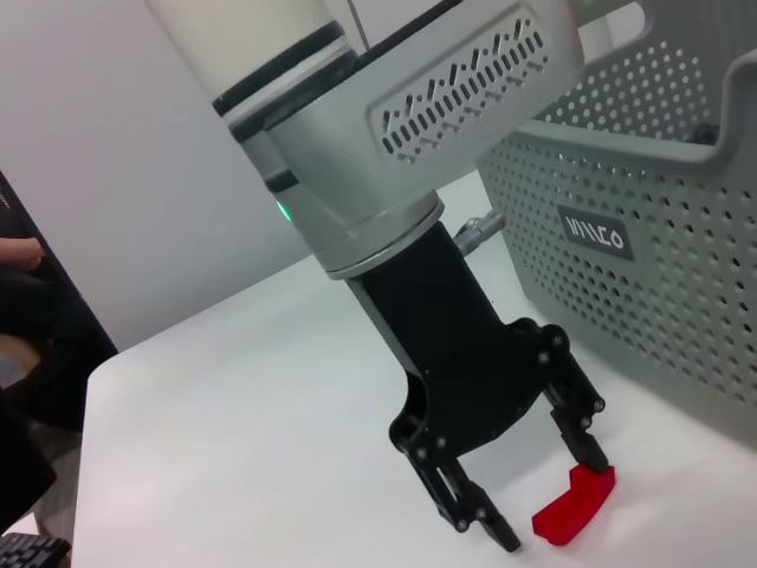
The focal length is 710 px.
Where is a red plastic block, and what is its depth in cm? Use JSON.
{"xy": [558, 523], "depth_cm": 33.2}
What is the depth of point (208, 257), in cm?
80.0
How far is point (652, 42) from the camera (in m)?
0.520
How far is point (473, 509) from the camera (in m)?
0.306
